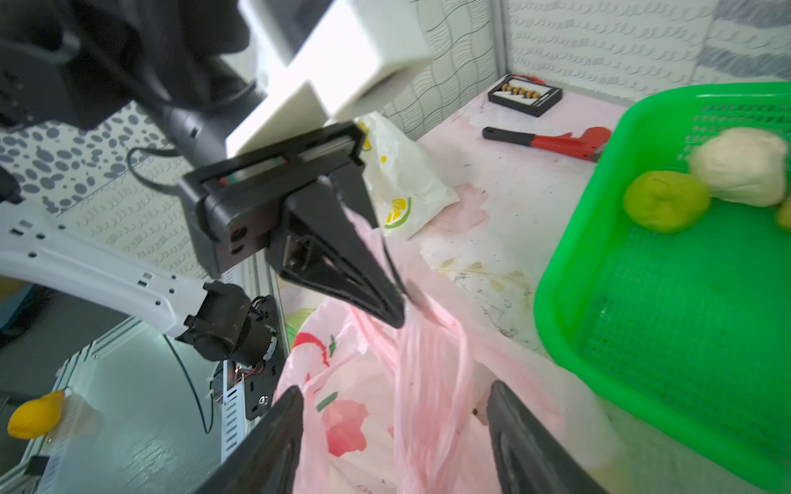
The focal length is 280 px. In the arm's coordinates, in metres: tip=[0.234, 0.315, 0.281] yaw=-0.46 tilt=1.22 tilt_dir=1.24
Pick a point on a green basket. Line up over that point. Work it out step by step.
Green basket: pixel (663, 314)
Spot straight below the gripper: (480, 473)
Error right in the picture ≈ 0.216 m
Error up in the picture ≈ 0.120 m
Picture right, in the arm's axes = (cos(yaw), sin(yaw)) = (cos(-0.46), sin(-0.46)) = (0.896, -0.444)
Picture up, in the arm's axes = (-sin(yaw), cos(yaw)) = (0.444, 0.896)
Move = error right × picture right + error up × picture up = 0.216 × (0.896, -0.444) + 0.120 × (0.444, 0.896) = (0.247, 0.012) m
Goal = tip + move = (0.234, 0.315) + (0.247, 0.012) = (0.481, 0.327) m
Length of the move = √(0.247² + 0.012²) = 0.247 m
Lined up to begin with (within 0.02 m)? 0.247 ≥ 0.02, so no
